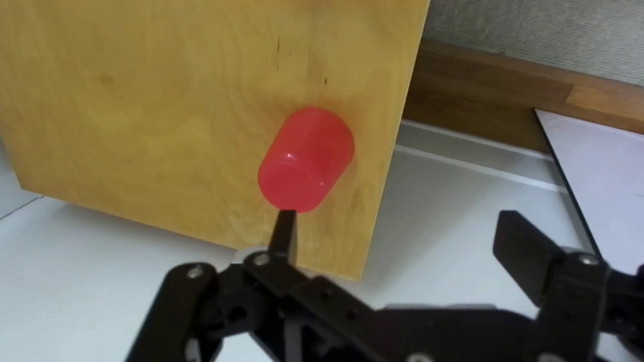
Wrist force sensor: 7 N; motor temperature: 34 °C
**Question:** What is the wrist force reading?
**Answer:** It reads 7 N.

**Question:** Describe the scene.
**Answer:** A light wooden board with a glossy red cylindrical object on it fills the upper left of the view. White surfaces lie below and to the right, with a brown wooden strip and a grey textured surface at the upper right. Black gripper fingers show along the bottom edge.

**Question:** Estimate how far the point at (307, 158) lies from the surface at (503, 342) in the physical scene. [centimetres]
**Answer:** 21.8cm

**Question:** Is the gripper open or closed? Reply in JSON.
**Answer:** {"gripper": "open"}

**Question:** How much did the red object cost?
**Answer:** A photo can't show what the red object cost.

